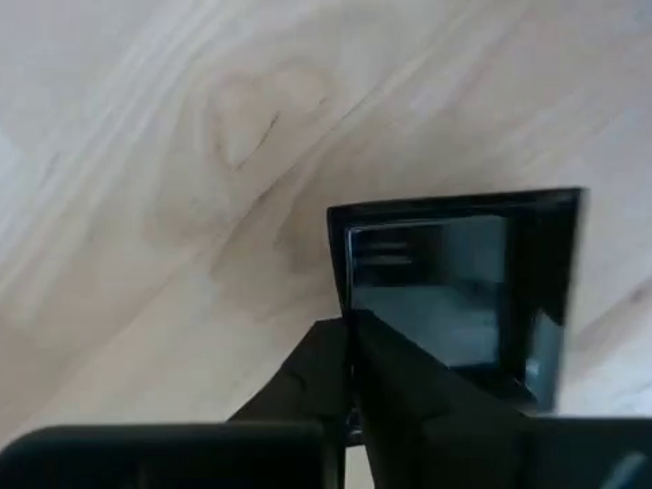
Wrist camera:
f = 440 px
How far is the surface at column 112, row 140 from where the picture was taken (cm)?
The camera is 10.5 centimetres from the surface at column 112, row 140.
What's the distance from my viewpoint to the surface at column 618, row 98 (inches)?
I'd estimate 4.6 inches.
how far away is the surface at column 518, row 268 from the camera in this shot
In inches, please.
4.8 inches.
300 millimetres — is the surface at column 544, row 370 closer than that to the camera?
Yep.
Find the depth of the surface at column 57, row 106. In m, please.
About 0.102 metres from the camera.
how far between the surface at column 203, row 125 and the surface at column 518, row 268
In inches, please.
About 3.6 inches apart.
